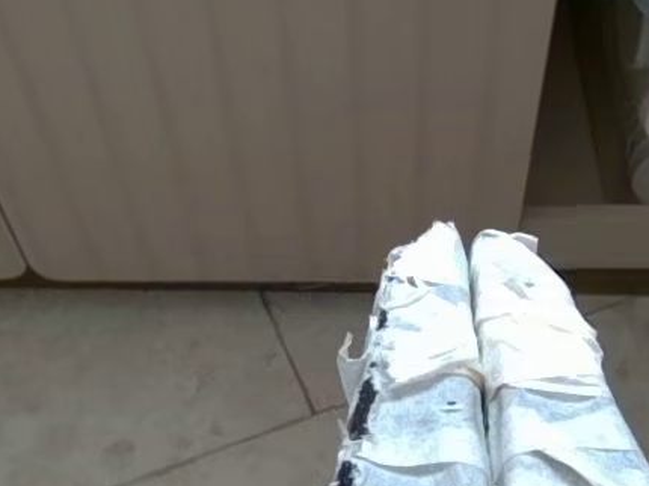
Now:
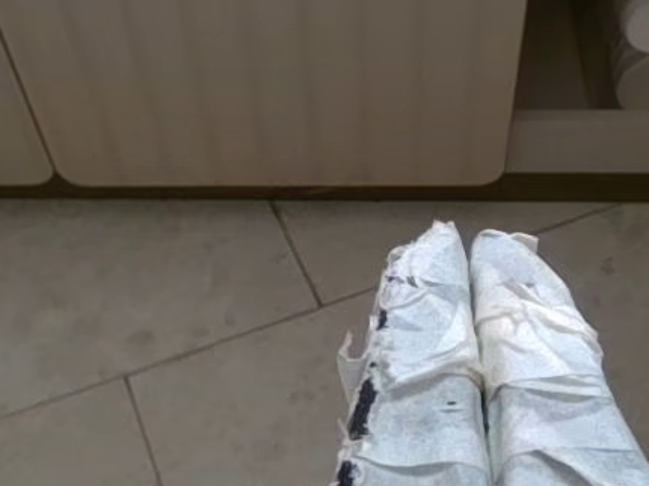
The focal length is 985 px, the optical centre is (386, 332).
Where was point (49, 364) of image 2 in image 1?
[19, 479]
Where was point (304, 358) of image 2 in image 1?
[295, 474]
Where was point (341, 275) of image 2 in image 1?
[336, 377]
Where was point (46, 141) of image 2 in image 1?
[14, 232]
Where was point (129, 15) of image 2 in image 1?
[104, 116]
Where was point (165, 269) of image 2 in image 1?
[147, 369]
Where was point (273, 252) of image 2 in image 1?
[264, 351]
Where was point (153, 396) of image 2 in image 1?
out of view
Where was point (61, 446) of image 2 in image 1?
out of view
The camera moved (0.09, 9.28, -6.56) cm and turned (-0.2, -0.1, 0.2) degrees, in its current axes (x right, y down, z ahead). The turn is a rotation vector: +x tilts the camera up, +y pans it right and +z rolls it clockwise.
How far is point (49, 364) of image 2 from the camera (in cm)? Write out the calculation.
In image 1: (19, 479)
Lens distortion: small
Without the rotation = (19, 479) rotated by (0.2, 0.1, -0.2) degrees = (22, 477)
Disparity in y = 477 - 364 = 113 px
Pixels from centre = 477 - 332 = 145 px
Depth = (focal length × move down - pixels from centre × move ahead) / disparity = (985 × 9.28 - 145 × (-6.56)) / 113 = (9140.8 - (-951.2)) / 113 = 10092 / 113 = 89.3 cm
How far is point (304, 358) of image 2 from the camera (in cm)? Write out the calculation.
In image 1: (295, 474)
Lens distortion: small
Without the rotation = (295, 474) rotated by (0.2, 0.1, -0.2) degrees = (297, 471)
Disparity in y = 471 - 358 = 113 px
Pixels from centre = 471 - 332 = 139 px
Depth = (focal length × move down - pixels from centre × move ahead) / disparity = (985 × 9.28 - 139 × (-6.56)) / 113 = (9140.8 - (-911.84)) / 113 = 10052.64 / 113 = 89.0 cm
